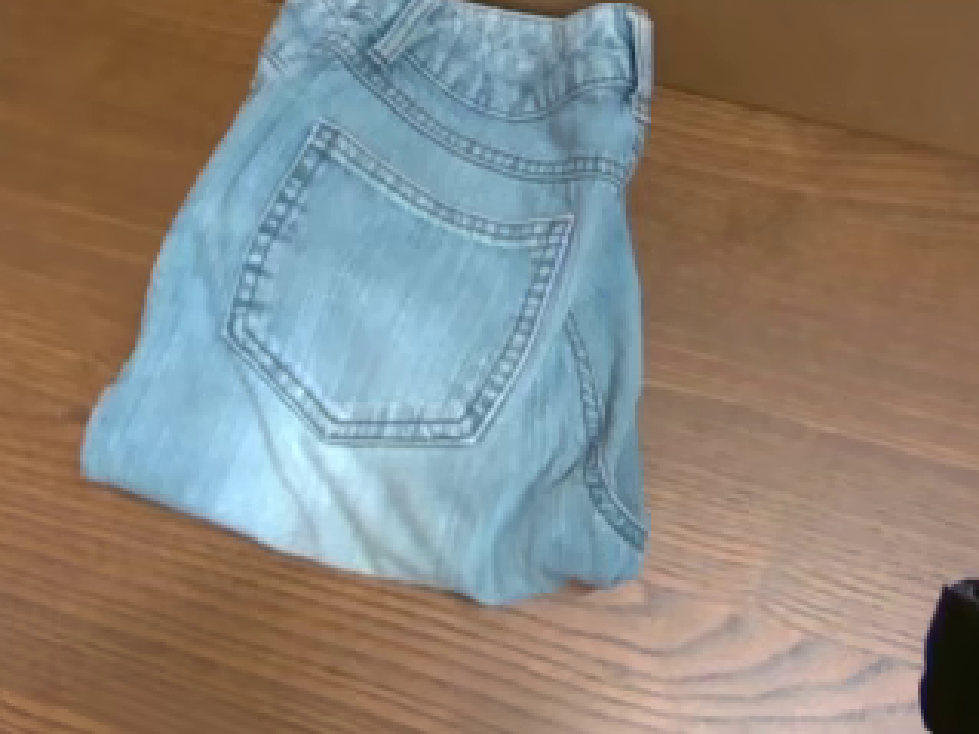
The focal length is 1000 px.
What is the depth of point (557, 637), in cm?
41.4
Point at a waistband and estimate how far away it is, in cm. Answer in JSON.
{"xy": [504, 59], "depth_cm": 49.4}
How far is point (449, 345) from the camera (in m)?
0.404
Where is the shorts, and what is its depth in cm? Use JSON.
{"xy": [369, 403], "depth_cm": 40.6}
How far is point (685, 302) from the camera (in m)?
0.481
